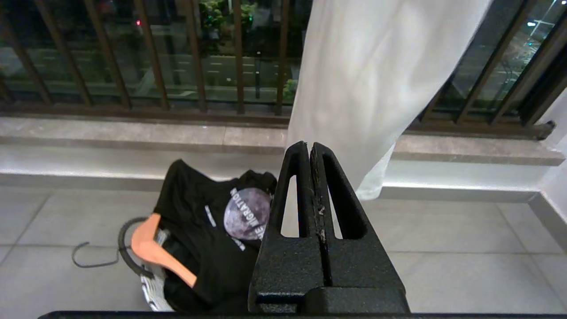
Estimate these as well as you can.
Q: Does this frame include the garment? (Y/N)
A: Y.
